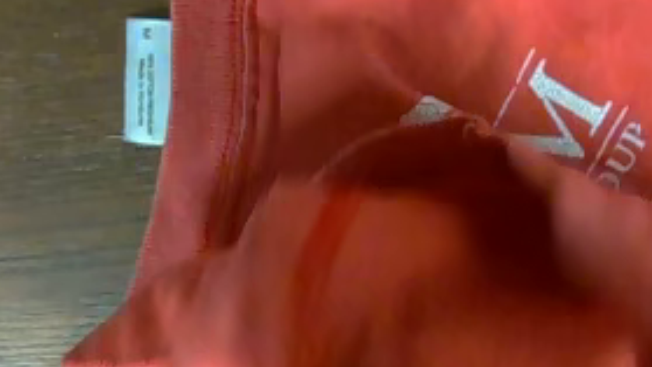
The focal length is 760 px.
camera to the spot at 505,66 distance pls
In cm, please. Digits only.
20.4

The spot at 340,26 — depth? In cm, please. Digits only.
20.4

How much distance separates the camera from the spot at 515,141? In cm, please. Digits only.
19.7

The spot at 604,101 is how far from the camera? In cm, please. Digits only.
20.4

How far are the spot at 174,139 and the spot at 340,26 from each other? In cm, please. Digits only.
5.4

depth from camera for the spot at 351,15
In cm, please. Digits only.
20.4

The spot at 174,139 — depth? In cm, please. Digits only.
21.1

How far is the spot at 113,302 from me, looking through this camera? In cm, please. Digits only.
22.5

